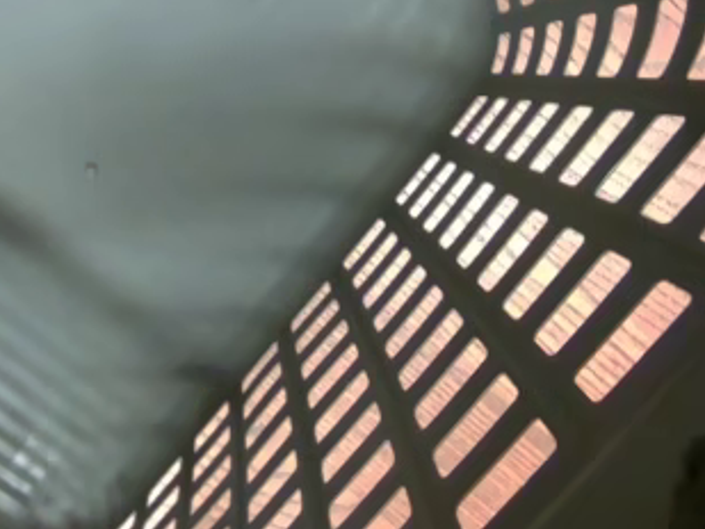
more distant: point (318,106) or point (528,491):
point (318,106)
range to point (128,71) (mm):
327
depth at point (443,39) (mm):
337
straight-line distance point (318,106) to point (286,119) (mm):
16
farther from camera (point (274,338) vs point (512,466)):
point (274,338)
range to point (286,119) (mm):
338
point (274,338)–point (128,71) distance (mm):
141
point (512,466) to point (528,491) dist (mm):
11
